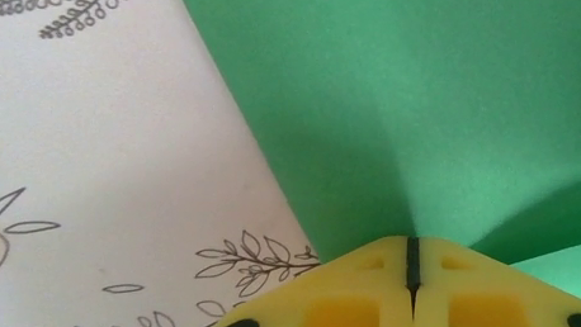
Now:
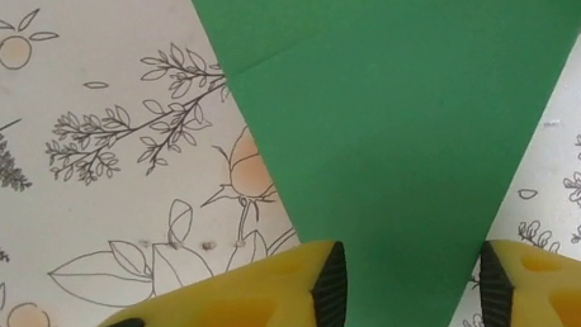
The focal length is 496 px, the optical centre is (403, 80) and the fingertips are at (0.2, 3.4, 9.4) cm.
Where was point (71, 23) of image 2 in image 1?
[82, 208]
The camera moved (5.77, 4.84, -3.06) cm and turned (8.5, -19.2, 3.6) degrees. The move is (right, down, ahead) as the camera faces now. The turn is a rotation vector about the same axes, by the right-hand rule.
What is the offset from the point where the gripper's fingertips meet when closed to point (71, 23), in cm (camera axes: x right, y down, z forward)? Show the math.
In image 1: (82, 208)
Lens distortion: small
Corrected for the turn = (82, 208) rotated by (-8.5, 19.2, -3.6) degrees = (282, 280)
Parallax in y = 280 - 23 = 257 px
Pixels from centre = 280 - 80 = 200 px
Depth = (focal length * move down - pixels from centre * move ahead) / parallax = (496 * 4.84 - 200 * (-3.06)) / 257 = (2400.64 - (-612)) / 257 = 3012.64 / 257 = 11.7 cm
Right of the camera = (x - centre x) * depth / focal length = (71 - 403) * 11.7 / 496 = -7.8 cm
Down from the camera = (y - centre y) * depth / focal length = (23 - 80) * 11.7 / 496 = -1.3 cm
Offset = (right, down, depth) - fingertips = (-7.8, -1.3, 11.7) - (0.2, 3.4, 9.4) = (-8.0, -4.7, 2.3) cm
If I closed now, would that point be between the fingertips? no
